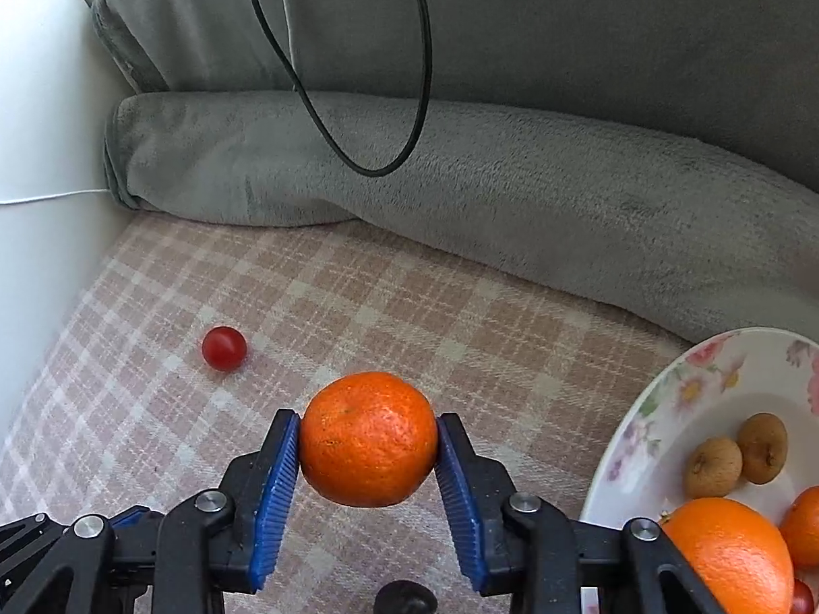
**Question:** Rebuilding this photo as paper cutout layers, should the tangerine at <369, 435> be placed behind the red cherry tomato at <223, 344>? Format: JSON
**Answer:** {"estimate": "no"}

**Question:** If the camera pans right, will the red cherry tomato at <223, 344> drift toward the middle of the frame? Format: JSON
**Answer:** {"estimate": "no"}

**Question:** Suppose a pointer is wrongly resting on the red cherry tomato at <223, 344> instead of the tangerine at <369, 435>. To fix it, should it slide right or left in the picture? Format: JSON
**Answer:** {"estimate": "right"}

